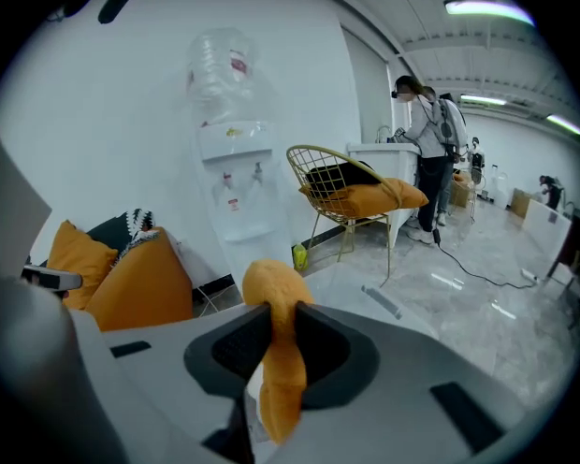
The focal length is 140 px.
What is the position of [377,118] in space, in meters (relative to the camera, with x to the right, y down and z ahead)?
(1.029, -1.331, 1.238)

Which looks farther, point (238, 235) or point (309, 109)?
point (309, 109)

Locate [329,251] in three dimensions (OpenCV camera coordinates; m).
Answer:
(0.315, 0.152, 1.087)

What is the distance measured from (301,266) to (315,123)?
3.135ft

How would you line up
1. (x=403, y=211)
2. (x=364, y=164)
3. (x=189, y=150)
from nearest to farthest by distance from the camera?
(x=364, y=164), (x=189, y=150), (x=403, y=211)

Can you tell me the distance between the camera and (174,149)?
0.471 m

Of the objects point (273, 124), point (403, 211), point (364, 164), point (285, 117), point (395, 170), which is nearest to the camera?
point (364, 164)

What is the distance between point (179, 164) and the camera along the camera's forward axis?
0.506 meters

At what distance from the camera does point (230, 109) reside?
0.383 m

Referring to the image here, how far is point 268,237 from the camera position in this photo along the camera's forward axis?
0.565 m

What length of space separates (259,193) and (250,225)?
0.434ft

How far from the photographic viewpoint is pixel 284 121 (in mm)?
693

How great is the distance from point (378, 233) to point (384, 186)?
1016mm

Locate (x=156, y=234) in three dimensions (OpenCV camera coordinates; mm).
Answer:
(-525, 7, 427)

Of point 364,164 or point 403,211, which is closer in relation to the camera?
point 364,164

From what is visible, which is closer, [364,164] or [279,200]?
[364,164]

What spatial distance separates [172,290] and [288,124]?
1.011 m

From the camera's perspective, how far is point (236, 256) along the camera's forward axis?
20.70 inches

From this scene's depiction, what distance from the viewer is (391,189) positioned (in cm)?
35.6

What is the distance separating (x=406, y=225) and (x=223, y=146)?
1669 millimetres

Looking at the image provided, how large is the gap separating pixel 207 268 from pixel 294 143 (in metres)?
0.903

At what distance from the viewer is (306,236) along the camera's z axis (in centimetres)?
107.8

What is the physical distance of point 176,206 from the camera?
21.93 inches
